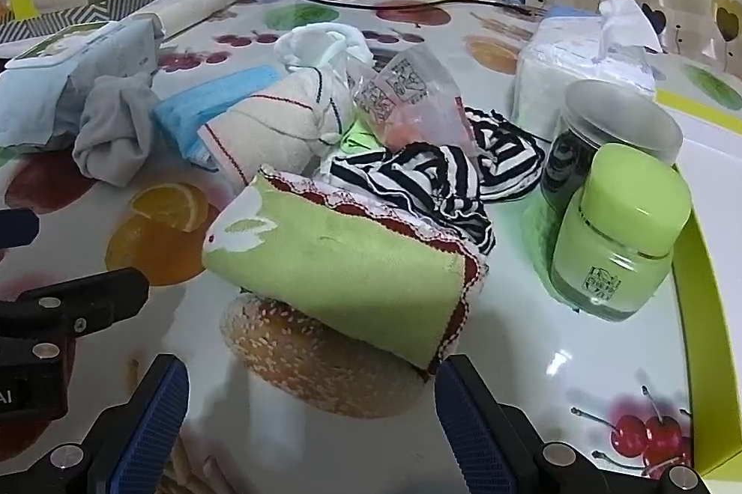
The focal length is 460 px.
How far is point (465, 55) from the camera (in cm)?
36.8
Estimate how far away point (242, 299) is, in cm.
19.8
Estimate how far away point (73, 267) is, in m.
0.220
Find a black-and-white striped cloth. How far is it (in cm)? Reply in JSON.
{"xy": [441, 185], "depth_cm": 18.5}
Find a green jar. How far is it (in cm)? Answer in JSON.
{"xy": [620, 228], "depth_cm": 14.4}
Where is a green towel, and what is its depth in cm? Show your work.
Position in the image: (357, 266)
Edges: (317, 319), (370, 200)
Apparent size = √((370 − 317)² + (319 − 200)²) = 130 px
Physical size ≈ 5.0 cm
Depth = focal length × physical size ÷ apparent size = 460 × 5.0 ÷ 130 = 17.7 cm
